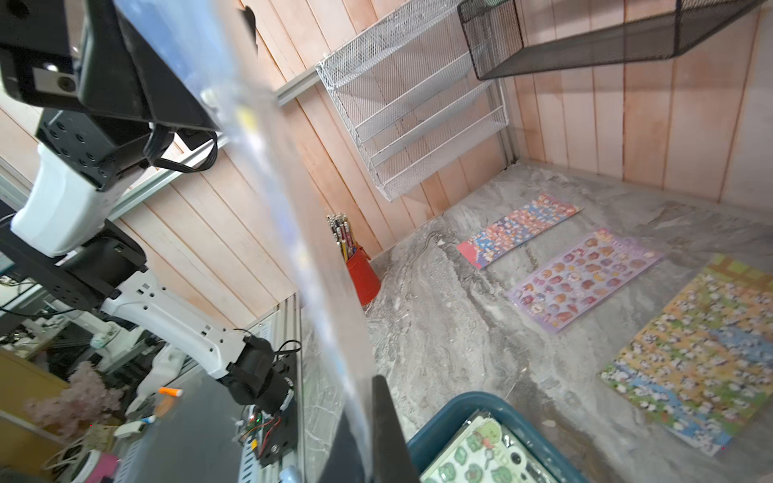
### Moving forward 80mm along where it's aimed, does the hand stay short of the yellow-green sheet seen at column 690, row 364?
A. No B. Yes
B. Yes

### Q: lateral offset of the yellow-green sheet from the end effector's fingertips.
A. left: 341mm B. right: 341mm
B. right: 341mm

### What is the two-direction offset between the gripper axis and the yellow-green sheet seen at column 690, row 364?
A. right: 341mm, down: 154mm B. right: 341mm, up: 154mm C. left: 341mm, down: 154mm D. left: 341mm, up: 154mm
A. right: 341mm, down: 154mm

